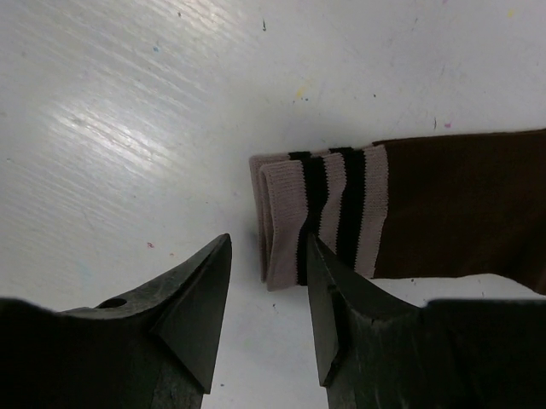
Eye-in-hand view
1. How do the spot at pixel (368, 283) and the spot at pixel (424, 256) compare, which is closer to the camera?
the spot at pixel (368, 283)
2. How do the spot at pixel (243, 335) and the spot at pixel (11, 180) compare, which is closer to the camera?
the spot at pixel (11, 180)
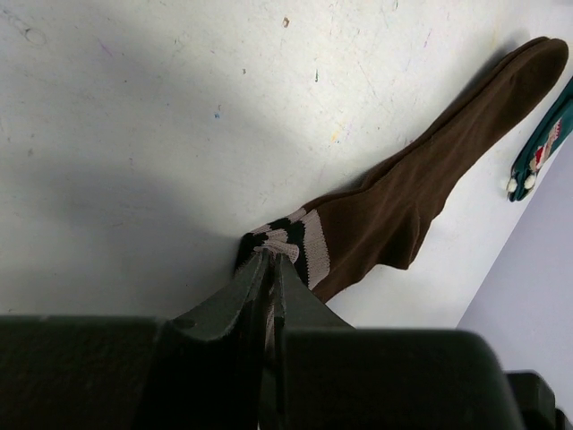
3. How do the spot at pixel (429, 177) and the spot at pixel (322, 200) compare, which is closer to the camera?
the spot at pixel (322, 200)
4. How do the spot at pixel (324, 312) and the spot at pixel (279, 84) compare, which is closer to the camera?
the spot at pixel (324, 312)
